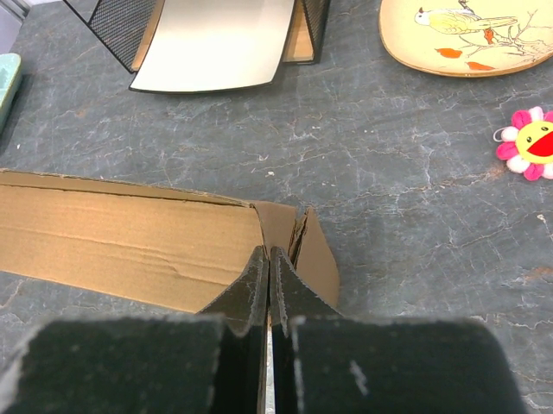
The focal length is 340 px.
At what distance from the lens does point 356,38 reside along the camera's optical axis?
0.426 m

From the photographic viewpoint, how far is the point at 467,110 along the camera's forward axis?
0.353 meters

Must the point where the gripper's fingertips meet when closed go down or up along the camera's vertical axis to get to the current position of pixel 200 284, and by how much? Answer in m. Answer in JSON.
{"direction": "down", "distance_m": 0.018}

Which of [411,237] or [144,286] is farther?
[411,237]

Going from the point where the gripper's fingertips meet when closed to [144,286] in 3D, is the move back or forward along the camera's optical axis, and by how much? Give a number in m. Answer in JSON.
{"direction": "forward", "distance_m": 0.034}

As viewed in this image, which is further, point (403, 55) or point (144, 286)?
point (403, 55)

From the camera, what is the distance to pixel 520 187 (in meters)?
0.313

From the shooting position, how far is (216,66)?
1.434 ft

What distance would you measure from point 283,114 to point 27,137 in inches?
17.44

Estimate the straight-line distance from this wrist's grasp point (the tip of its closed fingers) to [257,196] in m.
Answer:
0.245

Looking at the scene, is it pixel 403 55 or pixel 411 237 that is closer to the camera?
pixel 411 237

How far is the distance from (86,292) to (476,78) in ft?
1.695

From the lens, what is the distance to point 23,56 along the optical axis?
640 mm

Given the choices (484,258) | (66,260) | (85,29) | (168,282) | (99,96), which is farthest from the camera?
(85,29)

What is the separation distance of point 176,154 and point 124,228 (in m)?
0.267

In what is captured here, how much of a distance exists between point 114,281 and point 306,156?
10.14 inches

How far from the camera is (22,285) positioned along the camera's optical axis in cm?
44.9

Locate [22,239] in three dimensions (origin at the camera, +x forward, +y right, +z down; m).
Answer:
(0.219, -0.166, 0.021)

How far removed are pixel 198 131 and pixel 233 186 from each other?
103mm

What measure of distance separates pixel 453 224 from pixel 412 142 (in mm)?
97

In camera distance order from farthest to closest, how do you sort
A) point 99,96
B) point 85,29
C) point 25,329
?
1. point 85,29
2. point 99,96
3. point 25,329

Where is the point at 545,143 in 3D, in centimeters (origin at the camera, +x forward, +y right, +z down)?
(30.1, 24.4, -5.8)

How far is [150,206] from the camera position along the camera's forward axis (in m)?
0.196

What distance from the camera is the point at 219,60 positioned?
440mm

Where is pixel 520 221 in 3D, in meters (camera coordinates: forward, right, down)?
(0.304, 0.223, 0.012)

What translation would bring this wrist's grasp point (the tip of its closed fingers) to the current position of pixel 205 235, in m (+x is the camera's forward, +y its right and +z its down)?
(0.030, -0.035, -0.006)

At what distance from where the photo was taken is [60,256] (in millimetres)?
206
